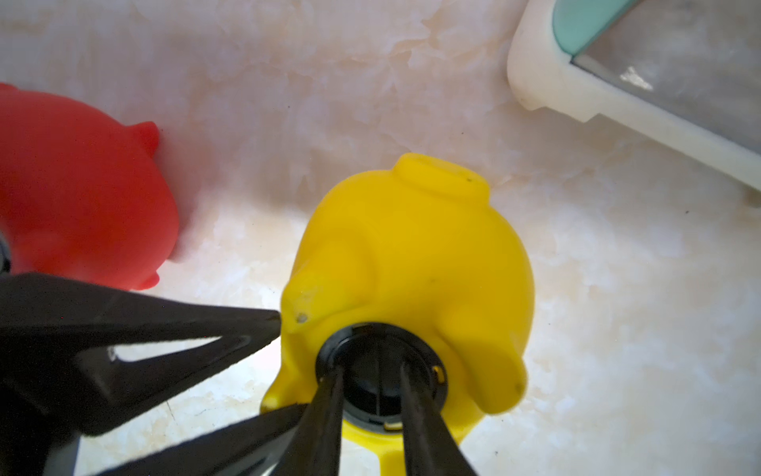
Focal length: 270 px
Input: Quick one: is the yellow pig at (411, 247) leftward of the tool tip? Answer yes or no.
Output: No
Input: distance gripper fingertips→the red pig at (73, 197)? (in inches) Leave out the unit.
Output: 6.3
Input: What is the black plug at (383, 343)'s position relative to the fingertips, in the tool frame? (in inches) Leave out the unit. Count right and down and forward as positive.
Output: [0.1, -0.7, 0.0]
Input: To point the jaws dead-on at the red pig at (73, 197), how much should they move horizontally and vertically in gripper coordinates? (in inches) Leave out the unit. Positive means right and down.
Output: [-5.6, -1.7]
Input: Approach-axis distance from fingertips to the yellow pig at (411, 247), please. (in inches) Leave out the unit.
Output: 0.3
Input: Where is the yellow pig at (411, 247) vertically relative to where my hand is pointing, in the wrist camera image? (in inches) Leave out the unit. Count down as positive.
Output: -1.8
